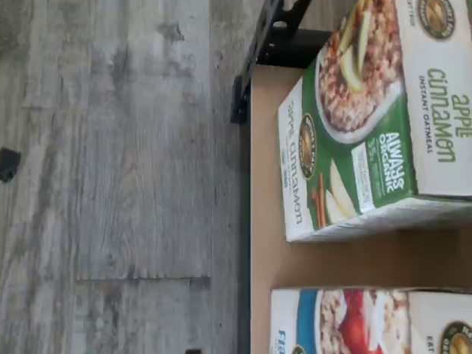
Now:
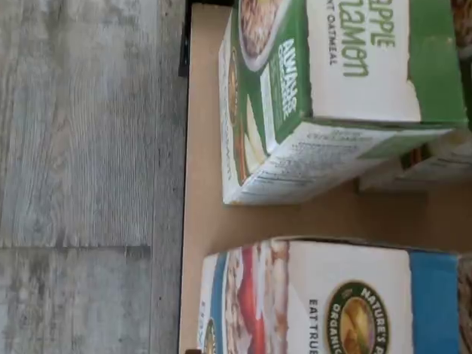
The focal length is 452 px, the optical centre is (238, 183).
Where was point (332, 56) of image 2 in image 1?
[428, 146]
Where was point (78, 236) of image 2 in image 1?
[147, 269]
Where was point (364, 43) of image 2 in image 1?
[451, 135]
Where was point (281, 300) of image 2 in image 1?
[405, 337]
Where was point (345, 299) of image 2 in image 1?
[451, 335]
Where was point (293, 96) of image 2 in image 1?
[400, 177]
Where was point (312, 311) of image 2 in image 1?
[429, 345]
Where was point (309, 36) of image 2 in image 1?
[411, 132]
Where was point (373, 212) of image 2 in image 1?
[414, 248]
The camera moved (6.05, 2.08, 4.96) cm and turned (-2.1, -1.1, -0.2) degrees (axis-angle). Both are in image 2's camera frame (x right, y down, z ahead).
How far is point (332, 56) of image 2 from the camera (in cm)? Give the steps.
In image 1: (428, 146)
Lens distortion: small
With the camera's turn undone = (428, 146) rotated by (2.1, 1.1, 0.2) degrees = (439, 130)
Disparity in x = 439 − 332 = 107 px
Pixels from centre = 439 − 238 = 201 px
Depth = (focal length × move right − pixels from centre × move ahead) ÷ disparity = (452 × 6.05 − 201 × 4.96) ÷ 107 = (2734.6 − 996.96) ÷ 107 = 1737.64 ÷ 107 = 16.2 cm
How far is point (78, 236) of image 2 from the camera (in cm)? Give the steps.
In image 1: (147, 269)
Lens distortion: small
With the camera's turn undone = (147, 269) rotated by (2.1, 1.1, 0.2) degrees = (156, 251)
Disparity in x = 156 − 78 = 78 px
Pixels from centre = 156 − 238 = -82 px
Depth = (focal length × move right − pixels from centre × move ahead) ÷ disparity = (452 × 6.05 − (-82) × 4.96) ÷ 78 = (2734.6 − (-406.72)) ÷ 78 = 3141.32 ÷ 78 = 40.3 cm
